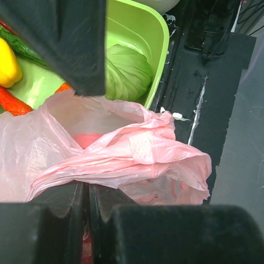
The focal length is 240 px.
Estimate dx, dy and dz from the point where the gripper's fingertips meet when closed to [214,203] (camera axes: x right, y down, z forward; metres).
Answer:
(0.161, 0.097, 0.266)

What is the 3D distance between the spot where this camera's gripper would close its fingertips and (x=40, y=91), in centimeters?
34.2

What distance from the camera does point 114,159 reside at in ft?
0.351

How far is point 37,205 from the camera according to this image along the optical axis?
3.2cm

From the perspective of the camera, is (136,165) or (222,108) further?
(222,108)

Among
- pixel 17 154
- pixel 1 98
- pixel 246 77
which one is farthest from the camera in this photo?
pixel 246 77

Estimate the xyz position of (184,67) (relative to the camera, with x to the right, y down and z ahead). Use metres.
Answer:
(0.094, -0.118, 0.460)

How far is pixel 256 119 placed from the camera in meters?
0.442

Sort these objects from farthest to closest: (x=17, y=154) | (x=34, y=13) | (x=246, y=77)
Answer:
(x=246, y=77) > (x=17, y=154) > (x=34, y=13)

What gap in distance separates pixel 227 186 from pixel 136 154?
13.89 inches

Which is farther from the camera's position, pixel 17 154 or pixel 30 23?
pixel 17 154

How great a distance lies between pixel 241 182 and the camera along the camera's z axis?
421 millimetres

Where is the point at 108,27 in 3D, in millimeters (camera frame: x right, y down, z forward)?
(-45, -199, 451)

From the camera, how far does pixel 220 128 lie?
43.7 cm

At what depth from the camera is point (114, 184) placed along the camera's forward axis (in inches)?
3.95

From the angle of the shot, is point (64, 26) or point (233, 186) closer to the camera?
point (64, 26)

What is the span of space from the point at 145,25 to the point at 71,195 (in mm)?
391

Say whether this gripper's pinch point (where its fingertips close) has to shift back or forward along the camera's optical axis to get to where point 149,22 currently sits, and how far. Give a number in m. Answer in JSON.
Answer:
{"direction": "forward", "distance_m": 0.258}

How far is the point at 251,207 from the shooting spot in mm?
414

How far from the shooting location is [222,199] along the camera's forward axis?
0.414m

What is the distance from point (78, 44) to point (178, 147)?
0.070 metres

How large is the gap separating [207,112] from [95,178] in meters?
0.376

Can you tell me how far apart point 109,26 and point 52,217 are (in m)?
0.465

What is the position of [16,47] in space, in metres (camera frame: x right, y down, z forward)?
(-0.221, -0.164, 0.427)

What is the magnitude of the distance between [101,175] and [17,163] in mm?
91

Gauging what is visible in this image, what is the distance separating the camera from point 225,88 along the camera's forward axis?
0.451m

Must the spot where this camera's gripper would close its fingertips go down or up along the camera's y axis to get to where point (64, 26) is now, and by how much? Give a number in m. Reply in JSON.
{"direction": "up", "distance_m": 0.069}
